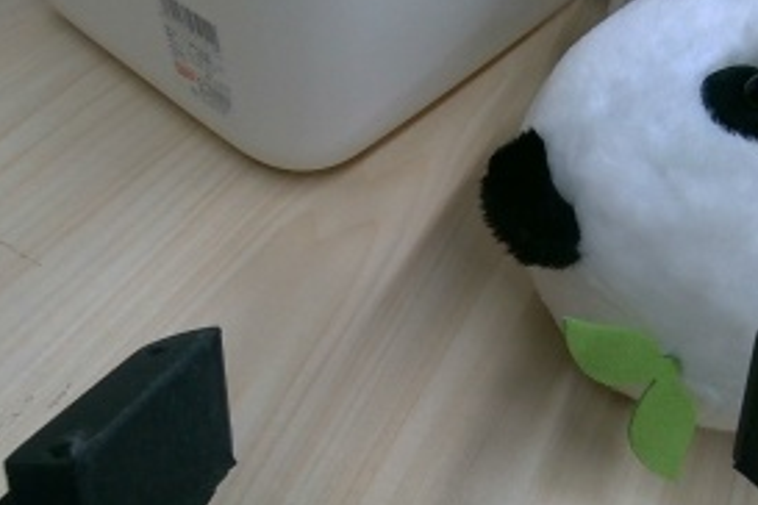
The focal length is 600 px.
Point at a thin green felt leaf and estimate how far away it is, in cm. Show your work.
Pixel: (662, 431)
Opposite edges: (647, 467), (679, 381)
Apparent span = sqrt((679 - 647)^2 + (467 - 381)^2) = 92 px
Real span: about 2.6 cm
Depth = focal length * real span / apparent span = 600 * 2.6 / 92 = 17.0 cm
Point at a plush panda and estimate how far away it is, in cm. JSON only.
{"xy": [751, 178], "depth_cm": 13.4}
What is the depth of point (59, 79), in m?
0.239
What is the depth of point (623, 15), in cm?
17.0
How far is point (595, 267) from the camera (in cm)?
15.2
